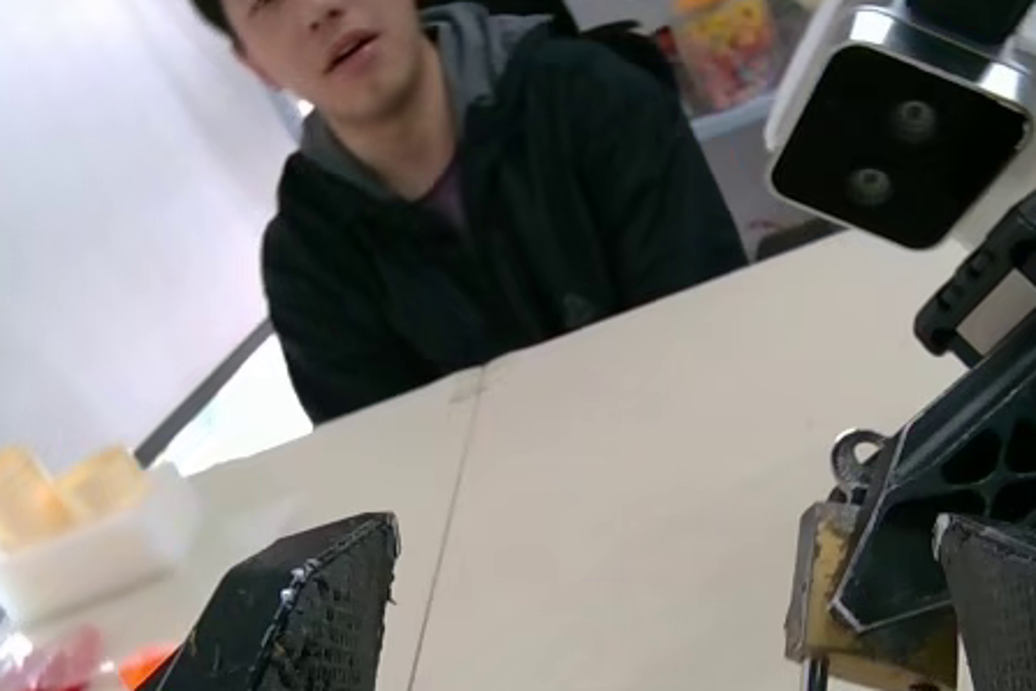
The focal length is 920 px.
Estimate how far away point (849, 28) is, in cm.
15.4
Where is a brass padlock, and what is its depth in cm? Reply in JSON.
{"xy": [909, 657], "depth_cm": 11.5}
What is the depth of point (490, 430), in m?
0.651
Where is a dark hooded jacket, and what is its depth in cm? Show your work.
Location: (594, 209)
Opposite edges: (264, 258), (677, 105)
Apparent size = sqrt((677 - 264)**2 + (258 - 105)**2) = 440 px
Actual size ~ 43.6 cm
Depth = focal length * actual size / apparent size = 920 * 43.6 / 440 = 91.2 cm
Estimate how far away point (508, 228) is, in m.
0.866
